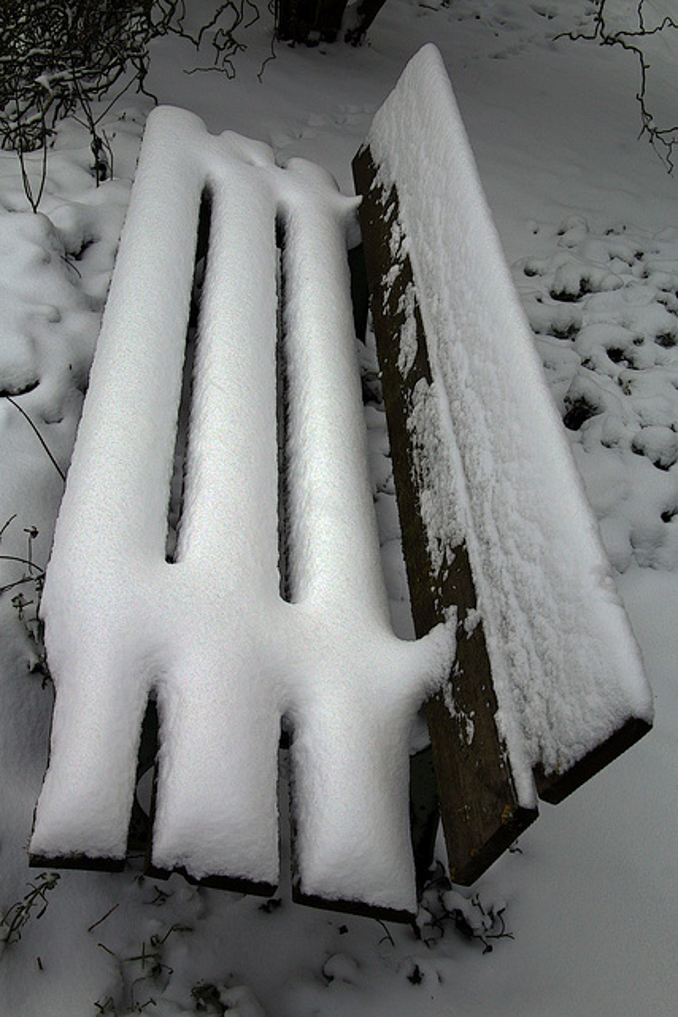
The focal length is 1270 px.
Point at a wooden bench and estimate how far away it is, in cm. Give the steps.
Location: (316, 531)
Edges: (329, 906), (405, 73)
Span in the image = √((405 − 329)² + (906 − 73)²) = 836 px
True span ≈ 133.5 cm
Depth = focal length × true span ÷ span in the image = 1270 × 133.5 ÷ 836 = 202.8 cm
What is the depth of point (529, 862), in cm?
247.6
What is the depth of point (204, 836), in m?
1.796
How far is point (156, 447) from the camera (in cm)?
219.6
